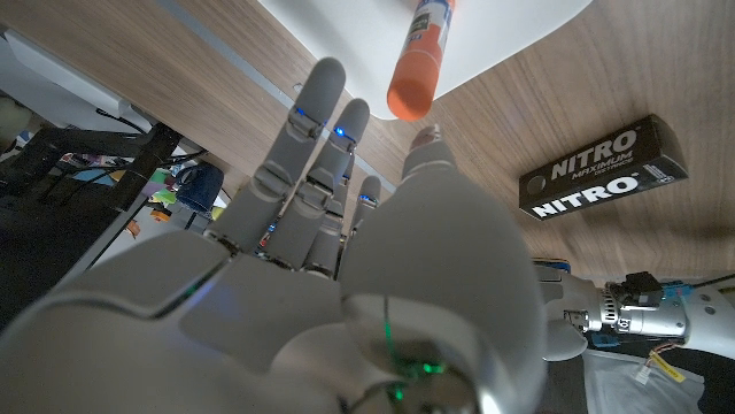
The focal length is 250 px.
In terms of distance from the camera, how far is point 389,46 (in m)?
0.220

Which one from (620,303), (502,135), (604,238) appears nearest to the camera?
(502,135)

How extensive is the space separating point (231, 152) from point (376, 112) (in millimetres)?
327

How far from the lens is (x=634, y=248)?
396mm

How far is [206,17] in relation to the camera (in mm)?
258

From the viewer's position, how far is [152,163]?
1.556 feet

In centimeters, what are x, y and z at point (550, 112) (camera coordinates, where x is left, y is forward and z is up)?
(-18.2, 24.6, 9.0)

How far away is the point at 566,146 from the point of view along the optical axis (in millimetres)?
274

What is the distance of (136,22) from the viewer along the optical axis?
28.5cm

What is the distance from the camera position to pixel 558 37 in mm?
195

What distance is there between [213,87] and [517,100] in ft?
1.204

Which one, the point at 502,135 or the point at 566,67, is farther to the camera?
the point at 502,135

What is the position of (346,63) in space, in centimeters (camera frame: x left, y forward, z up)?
(1.5, 24.1, 13.1)

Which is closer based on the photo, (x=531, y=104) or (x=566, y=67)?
(x=566, y=67)

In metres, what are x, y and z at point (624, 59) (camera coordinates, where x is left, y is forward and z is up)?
(-0.201, 0.195, 0.109)

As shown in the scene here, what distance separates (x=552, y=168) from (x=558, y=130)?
0.153ft

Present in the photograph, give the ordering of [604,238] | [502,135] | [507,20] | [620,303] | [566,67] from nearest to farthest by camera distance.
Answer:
[507,20], [566,67], [502,135], [620,303], [604,238]

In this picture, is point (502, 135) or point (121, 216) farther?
point (121, 216)

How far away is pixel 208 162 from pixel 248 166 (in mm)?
231

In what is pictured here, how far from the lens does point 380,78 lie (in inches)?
9.66

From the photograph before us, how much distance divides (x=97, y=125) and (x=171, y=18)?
1.925ft

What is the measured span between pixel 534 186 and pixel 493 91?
12.9 centimetres

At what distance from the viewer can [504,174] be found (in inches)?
13.10
